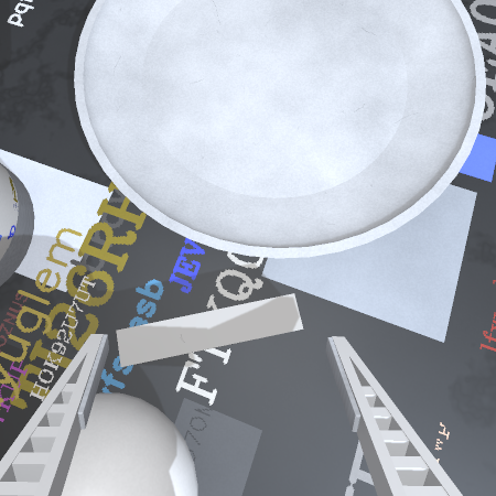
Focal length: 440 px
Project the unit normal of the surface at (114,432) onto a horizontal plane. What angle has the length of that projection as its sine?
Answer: roughly 50°
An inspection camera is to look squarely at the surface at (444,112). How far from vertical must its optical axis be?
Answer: roughly 23°
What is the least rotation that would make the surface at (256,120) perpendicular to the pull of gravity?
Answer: roughly 0°
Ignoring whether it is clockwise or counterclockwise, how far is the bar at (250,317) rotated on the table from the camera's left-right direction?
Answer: roughly 13°
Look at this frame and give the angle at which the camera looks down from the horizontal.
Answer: roughly 77°
